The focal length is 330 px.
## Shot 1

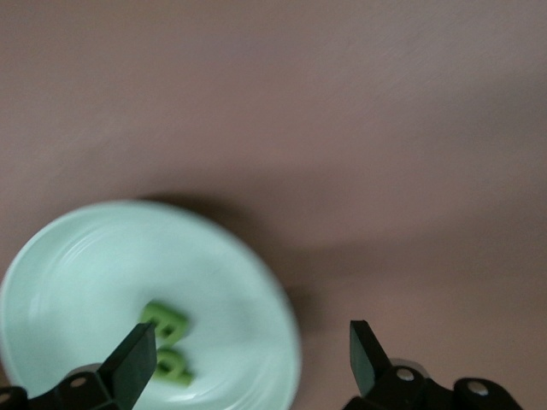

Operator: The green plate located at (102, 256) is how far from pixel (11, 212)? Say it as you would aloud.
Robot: Seven centimetres
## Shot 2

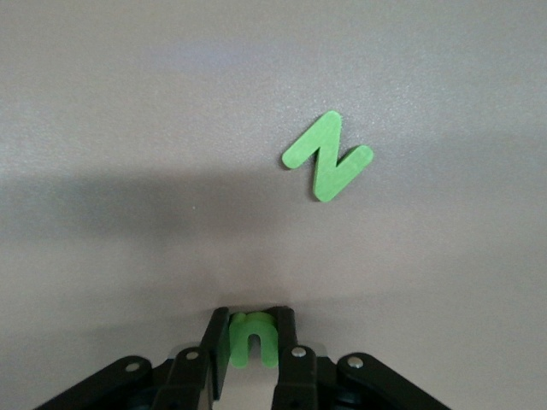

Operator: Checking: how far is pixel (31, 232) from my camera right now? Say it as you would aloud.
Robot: Fifteen centimetres
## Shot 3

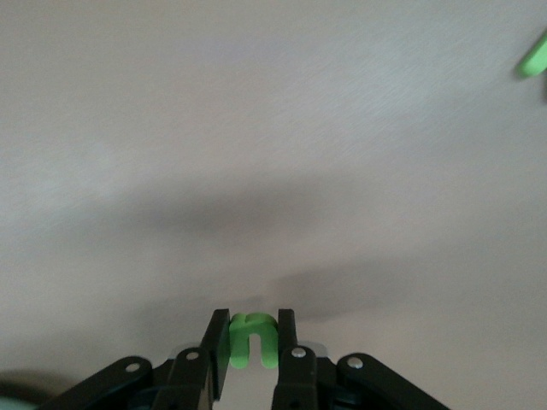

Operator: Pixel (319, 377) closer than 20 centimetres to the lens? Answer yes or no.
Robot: Yes
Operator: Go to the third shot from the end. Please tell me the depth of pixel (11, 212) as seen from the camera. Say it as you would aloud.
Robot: Twenty-three centimetres
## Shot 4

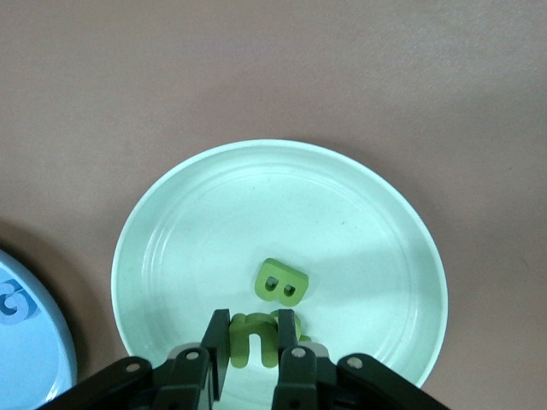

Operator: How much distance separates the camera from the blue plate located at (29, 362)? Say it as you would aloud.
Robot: Twenty-five centimetres
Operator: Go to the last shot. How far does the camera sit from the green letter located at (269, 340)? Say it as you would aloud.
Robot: Fifteen centimetres
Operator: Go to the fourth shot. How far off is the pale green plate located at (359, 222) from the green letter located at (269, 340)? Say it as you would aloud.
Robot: Nine centimetres
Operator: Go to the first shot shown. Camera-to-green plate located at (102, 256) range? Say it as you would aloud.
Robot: Twenty-two centimetres
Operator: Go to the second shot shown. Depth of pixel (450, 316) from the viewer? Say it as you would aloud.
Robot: Sixteen centimetres
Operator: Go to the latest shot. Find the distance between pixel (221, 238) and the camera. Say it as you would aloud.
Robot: Twenty-one centimetres
